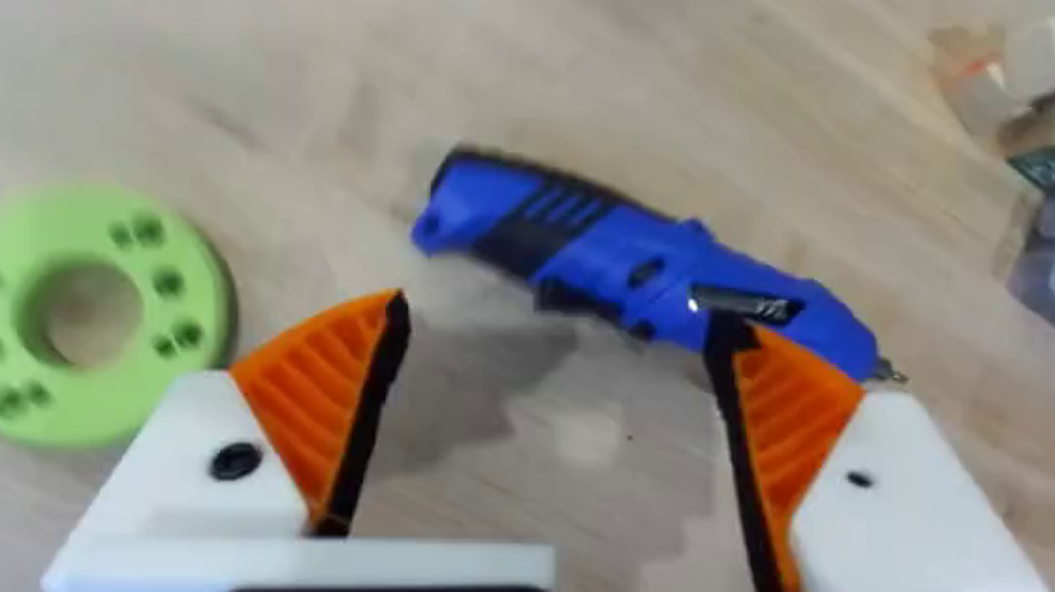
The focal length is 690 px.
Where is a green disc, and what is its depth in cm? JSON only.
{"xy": [53, 405], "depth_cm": 22.7}
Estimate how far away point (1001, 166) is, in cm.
37.2
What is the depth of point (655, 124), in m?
0.318
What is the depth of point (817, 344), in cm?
27.8
